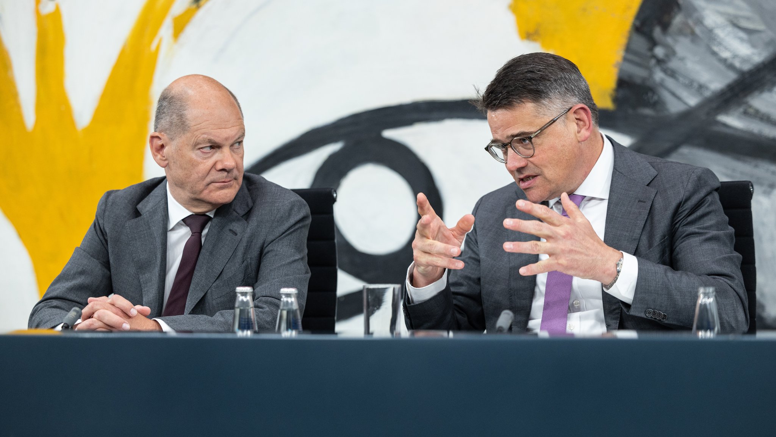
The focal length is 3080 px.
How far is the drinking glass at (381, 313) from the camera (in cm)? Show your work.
Opposite edges: (384, 284), (384, 336)
True size across the line of sight ≈ 8.5 cm
Size in the image = 336 − 284 = 52 px
Distance from the camera = focal length × true size ÷ size in the image = 3080 × 8.5 ÷ 52 = 503.5 cm
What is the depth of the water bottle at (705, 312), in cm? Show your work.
Opposite edges: (712, 286), (704, 337)
True size across the line of sight ≈ 8.3 cm
Size in the image = √((712 − 704)² + (337 − 286)²) = 52 px
Distance from the camera = focal length × true size ÷ size in the image = 3080 × 8.3 ÷ 52 = 491.6 cm
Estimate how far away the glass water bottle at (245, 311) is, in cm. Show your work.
Opposite edges: (245, 286), (245, 335)
True size across the line of sight ≈ 8.1 cm
Size in the image = 335 − 286 = 49 px
Distance from the camera = focal length × true size ÷ size in the image = 3080 × 8.1 ÷ 49 = 509.1 cm
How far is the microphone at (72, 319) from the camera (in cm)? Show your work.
Opposite edges: (79, 308), (62, 329)
True size across the line of sight ≈ 4.7 cm
Size in the image = √((79 − 62)² + (329 − 308)²) = 27 px
Distance from the camera = focal length × true size ÷ size in the image = 3080 × 4.7 ÷ 27 = 536.1 cm
